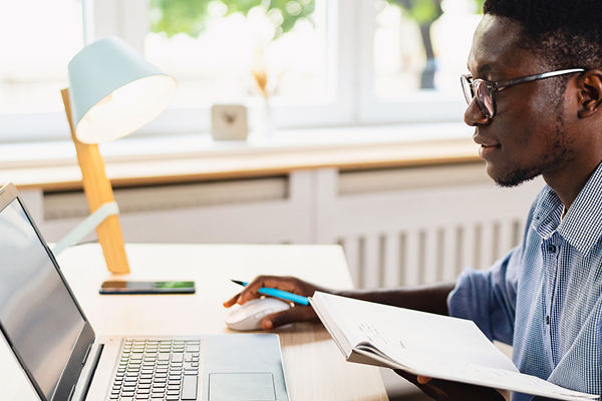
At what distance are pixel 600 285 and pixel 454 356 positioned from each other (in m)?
0.20

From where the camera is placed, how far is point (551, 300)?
1092mm

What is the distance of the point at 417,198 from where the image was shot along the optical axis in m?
2.38

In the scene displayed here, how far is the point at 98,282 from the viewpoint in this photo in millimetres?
1422

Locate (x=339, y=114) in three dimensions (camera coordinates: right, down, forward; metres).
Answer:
(0.13, -0.28, 2.63)

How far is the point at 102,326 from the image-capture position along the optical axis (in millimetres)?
1215

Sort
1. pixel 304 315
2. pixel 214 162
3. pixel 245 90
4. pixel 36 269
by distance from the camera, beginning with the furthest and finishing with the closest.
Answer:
pixel 245 90
pixel 214 162
pixel 304 315
pixel 36 269

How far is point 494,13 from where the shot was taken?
1054 mm

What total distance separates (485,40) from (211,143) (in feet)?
4.35

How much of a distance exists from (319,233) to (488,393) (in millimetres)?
1266

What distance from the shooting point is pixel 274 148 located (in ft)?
7.46

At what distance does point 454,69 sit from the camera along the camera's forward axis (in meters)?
2.79

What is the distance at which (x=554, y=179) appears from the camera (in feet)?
3.50

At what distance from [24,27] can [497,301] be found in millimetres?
1537

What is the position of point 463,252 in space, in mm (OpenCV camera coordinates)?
(504, 161, 2516)

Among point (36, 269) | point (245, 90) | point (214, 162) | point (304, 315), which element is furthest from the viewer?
point (245, 90)

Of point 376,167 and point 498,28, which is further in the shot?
point 376,167

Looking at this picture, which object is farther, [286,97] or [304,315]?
[286,97]

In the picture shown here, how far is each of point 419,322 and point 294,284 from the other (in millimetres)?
256

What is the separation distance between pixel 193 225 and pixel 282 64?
0.68 m

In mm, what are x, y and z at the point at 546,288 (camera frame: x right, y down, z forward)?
(339, 121, 1116)

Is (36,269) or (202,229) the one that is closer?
(36,269)

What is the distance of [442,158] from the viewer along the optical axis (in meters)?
2.33
